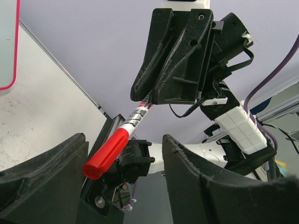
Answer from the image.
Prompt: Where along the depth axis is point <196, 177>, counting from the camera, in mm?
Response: 73 mm.

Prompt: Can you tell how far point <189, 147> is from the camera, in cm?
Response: 50.9 cm.

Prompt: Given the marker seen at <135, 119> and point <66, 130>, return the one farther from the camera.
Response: Point <66, 130>.

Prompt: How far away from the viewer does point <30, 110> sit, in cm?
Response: 44.6 cm.

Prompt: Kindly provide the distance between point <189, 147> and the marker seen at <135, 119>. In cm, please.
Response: 37.9 cm.

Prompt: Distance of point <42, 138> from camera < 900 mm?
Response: Yes.

